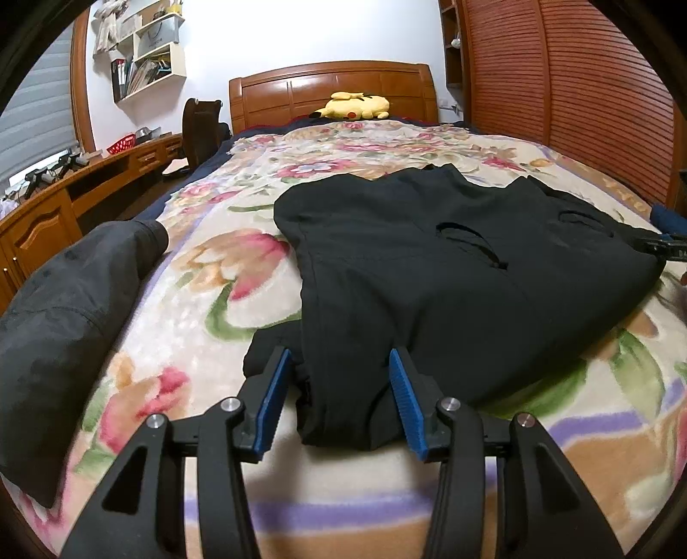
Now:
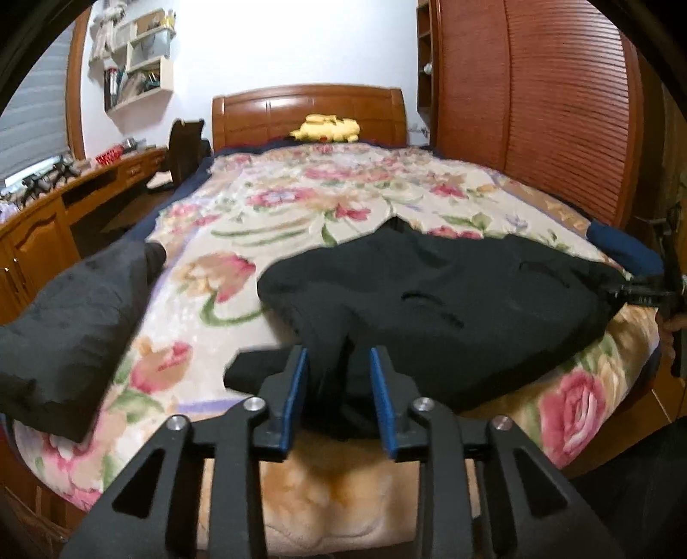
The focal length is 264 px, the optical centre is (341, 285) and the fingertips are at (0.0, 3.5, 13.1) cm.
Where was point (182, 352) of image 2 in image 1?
[174, 388]
